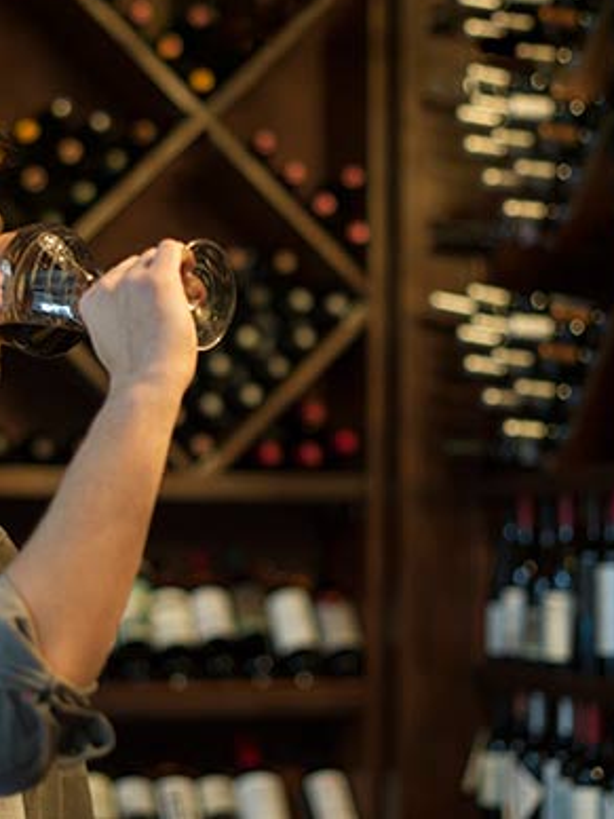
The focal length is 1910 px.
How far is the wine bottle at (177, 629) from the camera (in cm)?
337.5
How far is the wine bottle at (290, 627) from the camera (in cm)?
341.2
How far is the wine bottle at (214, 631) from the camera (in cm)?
339.3
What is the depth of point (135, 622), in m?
3.379
